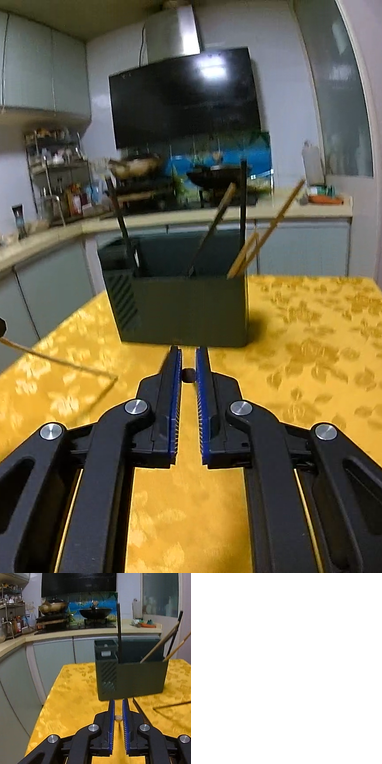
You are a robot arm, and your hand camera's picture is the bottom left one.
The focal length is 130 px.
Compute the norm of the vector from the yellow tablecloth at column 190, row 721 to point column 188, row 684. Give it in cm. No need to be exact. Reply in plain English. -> approx 20 cm
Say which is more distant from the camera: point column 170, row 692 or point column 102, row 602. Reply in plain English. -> Point column 102, row 602 is the more distant one.
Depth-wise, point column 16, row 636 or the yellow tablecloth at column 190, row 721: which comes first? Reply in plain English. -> The yellow tablecloth at column 190, row 721.
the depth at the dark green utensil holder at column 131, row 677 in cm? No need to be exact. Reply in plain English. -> Approximately 34 cm.
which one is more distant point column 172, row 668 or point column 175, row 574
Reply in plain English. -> Point column 175, row 574, it's more distant.
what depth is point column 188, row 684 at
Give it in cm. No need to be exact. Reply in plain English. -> Point column 188, row 684 sits about 39 cm away.
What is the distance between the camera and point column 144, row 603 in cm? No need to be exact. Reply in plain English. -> It's roughly 130 cm from the lens.
